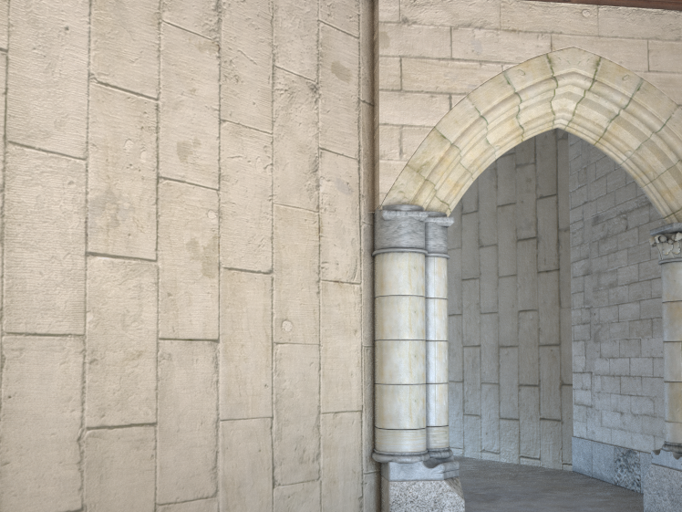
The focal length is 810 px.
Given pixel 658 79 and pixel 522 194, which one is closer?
pixel 658 79

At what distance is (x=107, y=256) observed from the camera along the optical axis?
10.5 feet

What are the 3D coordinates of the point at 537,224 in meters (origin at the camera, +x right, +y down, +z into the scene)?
(1.80, -0.28, 7.40)

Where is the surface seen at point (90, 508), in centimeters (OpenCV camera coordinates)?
(-95, 96, 304)

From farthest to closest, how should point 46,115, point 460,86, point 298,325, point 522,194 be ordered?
point 522,194 → point 460,86 → point 298,325 → point 46,115

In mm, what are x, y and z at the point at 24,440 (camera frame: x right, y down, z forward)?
(-1132, 659, 2876)

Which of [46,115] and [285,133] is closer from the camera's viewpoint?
[46,115]

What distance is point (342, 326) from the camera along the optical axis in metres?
4.21

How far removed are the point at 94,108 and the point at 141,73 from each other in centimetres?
29

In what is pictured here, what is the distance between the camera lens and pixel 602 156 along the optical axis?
21.3ft

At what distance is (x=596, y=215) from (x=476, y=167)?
2390 millimetres

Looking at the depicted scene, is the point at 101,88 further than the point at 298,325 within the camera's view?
No

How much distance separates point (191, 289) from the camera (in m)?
3.50

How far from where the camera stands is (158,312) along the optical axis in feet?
11.0

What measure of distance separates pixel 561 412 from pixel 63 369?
16.6 feet

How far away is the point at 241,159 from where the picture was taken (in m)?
3.79

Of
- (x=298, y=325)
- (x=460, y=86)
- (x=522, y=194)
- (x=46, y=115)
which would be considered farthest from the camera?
(x=522, y=194)

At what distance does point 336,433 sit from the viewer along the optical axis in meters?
4.11

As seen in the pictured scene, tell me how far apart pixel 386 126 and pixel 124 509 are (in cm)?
236

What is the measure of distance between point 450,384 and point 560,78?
429 centimetres

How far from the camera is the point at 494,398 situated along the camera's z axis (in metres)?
7.65

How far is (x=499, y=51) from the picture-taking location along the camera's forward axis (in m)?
4.51

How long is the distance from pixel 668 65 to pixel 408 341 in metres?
2.19
